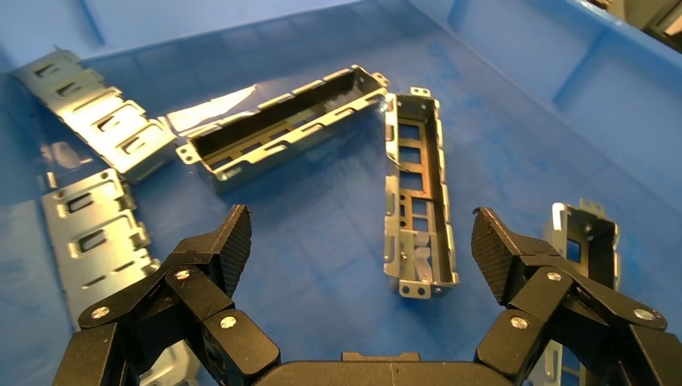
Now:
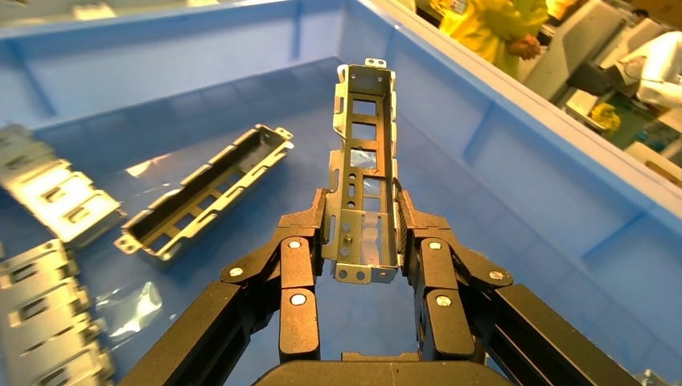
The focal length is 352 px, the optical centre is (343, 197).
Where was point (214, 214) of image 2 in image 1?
[284, 145]
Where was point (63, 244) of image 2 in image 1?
[119, 175]
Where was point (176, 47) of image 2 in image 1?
out of view
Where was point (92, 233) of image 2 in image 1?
[148, 166]
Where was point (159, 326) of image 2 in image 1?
hidden
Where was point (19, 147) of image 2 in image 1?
[69, 73]
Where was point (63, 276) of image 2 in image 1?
[120, 208]
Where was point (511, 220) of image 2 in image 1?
[614, 174]
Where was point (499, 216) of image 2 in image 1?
[598, 169]
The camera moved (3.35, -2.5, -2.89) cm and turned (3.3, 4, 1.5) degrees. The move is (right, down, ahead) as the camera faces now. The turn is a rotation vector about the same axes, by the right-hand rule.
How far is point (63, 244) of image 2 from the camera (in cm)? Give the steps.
Same point in image 1: (119, 175)
Lens distortion: small
Without the rotation = (119, 175) rotated by (-3.3, -4, -1.5) degrees = (83, 201)
Shift in y = 201 - 244 = -43 px
Pixels from centre = 201 - 197 = 4 px
Depth = (focal length × move down - pixels from centre × move ahead) / shift = (352 × (-2.5) - 4 × (-2.89)) / (-43) = (-880 - (-11.56)) / (-43) = -868.44 / (-43) = 20.2 cm
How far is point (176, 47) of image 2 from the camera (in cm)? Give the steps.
Same point in image 1: out of view, so can't triangulate
Estimated depth ≈ 28.6 cm
